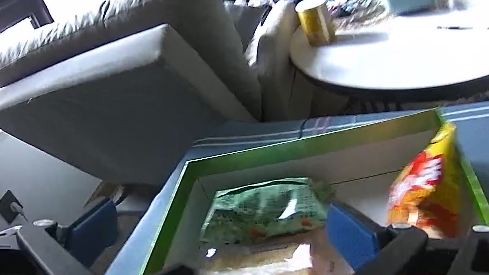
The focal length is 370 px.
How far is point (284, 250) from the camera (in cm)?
30.0
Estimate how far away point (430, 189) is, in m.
0.236
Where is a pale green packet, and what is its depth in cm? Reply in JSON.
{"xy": [251, 214], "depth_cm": 32.1}
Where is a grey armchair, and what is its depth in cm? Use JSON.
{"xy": [113, 90], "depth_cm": 60.5}
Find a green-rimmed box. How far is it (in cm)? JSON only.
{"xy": [360, 160], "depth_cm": 35.7}
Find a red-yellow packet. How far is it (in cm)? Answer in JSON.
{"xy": [423, 196], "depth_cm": 23.4}
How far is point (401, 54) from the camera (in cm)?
74.3
